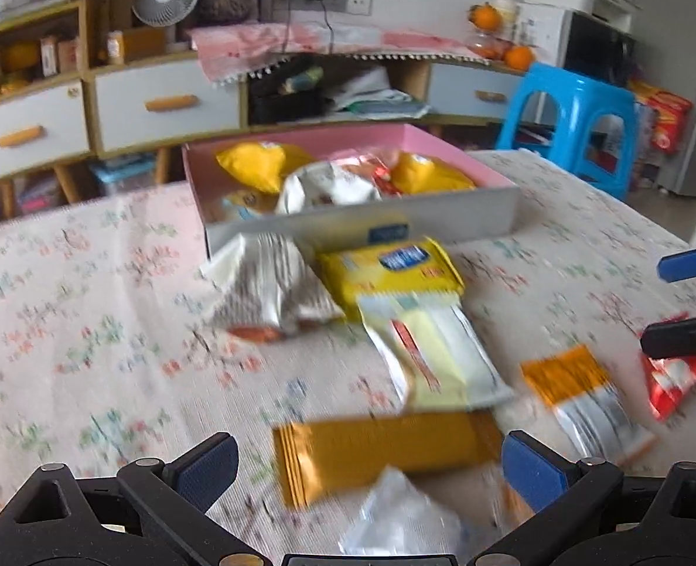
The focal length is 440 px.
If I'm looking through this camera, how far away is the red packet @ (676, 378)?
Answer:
19.1 centimetres
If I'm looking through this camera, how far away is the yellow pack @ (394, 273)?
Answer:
26.5 centimetres
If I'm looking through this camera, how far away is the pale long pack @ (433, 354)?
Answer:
21.9 centimetres
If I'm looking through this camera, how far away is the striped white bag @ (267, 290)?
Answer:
22.6 centimetres
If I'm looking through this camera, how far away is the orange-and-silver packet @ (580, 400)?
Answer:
18.9 centimetres
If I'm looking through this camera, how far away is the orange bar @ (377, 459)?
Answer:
17.1 centimetres
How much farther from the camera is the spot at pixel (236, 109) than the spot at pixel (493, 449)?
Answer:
85.3 centimetres
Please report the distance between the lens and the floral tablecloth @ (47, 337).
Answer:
23.4 centimetres
